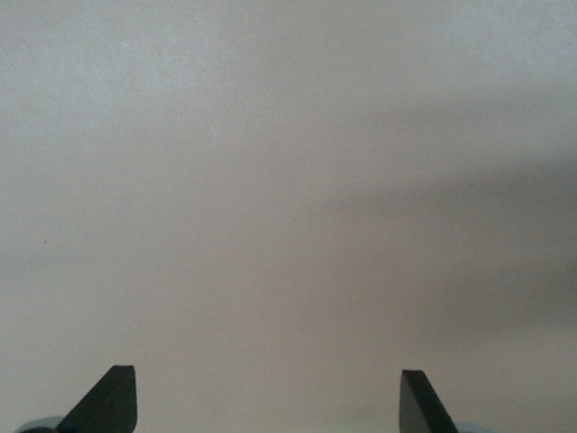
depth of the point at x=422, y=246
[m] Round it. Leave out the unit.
0.58
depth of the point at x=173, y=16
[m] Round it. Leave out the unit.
0.50
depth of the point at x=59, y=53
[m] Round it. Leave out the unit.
0.52
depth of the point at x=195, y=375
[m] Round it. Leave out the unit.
0.63
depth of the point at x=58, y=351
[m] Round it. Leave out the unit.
0.62
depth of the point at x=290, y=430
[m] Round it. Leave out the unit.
0.66
